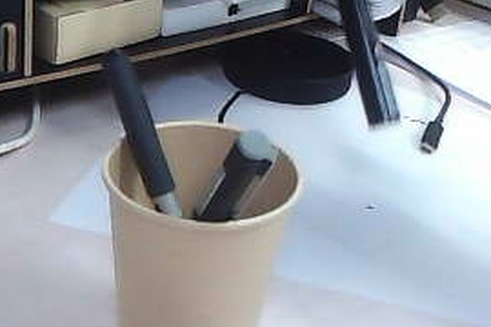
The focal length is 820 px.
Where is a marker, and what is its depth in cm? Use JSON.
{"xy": [135, 111], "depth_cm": 29.5}
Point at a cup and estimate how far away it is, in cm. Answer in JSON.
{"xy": [191, 278], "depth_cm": 29.4}
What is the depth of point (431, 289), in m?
0.404
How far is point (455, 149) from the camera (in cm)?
54.4
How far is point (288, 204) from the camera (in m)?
0.293
